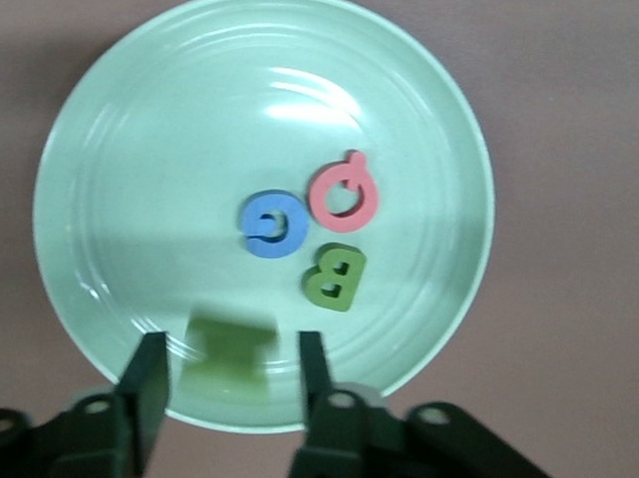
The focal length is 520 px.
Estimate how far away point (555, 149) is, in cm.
25.1
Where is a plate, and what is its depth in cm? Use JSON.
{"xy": [264, 173], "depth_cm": 23.4}
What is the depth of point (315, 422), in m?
0.11
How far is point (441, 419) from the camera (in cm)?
10.5
